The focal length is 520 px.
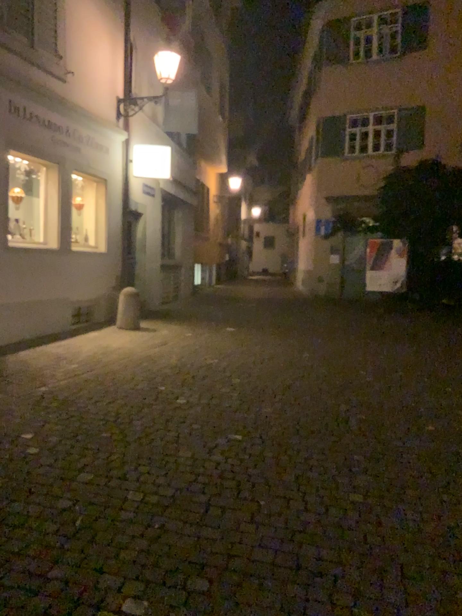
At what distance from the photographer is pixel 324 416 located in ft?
15.3

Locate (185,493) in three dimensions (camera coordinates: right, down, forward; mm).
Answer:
(-269, 1154, 3105)

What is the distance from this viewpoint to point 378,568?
2531 mm

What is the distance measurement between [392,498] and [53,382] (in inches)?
127

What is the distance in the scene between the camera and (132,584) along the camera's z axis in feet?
7.51

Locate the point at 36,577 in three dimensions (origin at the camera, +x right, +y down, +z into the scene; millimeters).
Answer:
(-856, 1220, 2281)

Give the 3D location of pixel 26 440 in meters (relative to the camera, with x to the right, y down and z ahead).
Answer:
(-1.45, 0.99, 3.67)

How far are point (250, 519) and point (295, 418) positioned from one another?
1.74 meters

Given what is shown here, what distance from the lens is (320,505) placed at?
121 inches

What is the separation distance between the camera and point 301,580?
2396 mm

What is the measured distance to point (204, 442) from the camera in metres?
3.87

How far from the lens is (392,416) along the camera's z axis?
15.8 feet

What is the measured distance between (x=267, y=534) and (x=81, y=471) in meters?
1.27

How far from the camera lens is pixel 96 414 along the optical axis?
4270mm

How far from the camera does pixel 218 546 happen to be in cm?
261
